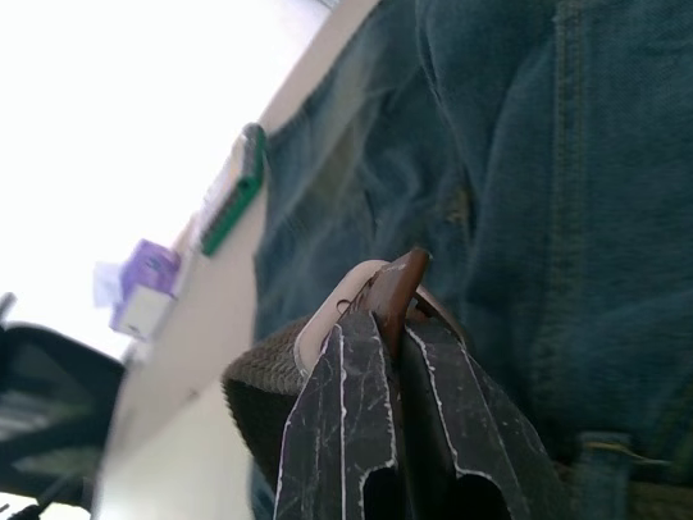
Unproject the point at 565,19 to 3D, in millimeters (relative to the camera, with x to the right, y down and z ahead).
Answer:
(92, -100, 209)

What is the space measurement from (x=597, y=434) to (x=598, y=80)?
12.8cm

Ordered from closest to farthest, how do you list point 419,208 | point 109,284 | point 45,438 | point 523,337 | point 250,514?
point 523,337 → point 419,208 → point 250,514 → point 109,284 → point 45,438

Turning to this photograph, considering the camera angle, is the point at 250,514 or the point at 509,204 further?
the point at 250,514

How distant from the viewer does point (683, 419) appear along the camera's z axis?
11.5 cm

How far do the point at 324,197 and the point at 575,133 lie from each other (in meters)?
0.21

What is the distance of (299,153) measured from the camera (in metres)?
0.46

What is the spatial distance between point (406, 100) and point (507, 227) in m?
0.14

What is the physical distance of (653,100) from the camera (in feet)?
0.54

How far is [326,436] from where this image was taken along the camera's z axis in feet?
0.20

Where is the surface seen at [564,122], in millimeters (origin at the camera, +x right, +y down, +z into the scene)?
(83, -52, 189)

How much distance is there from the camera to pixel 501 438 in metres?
0.06

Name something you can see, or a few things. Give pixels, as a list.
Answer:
- silver buckle (329,316)

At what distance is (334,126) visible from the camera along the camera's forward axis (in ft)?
1.32

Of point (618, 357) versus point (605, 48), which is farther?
point (605, 48)

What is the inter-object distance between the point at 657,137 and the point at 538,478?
5.59 inches

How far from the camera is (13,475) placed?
1.12 meters

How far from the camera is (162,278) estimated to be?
0.73m
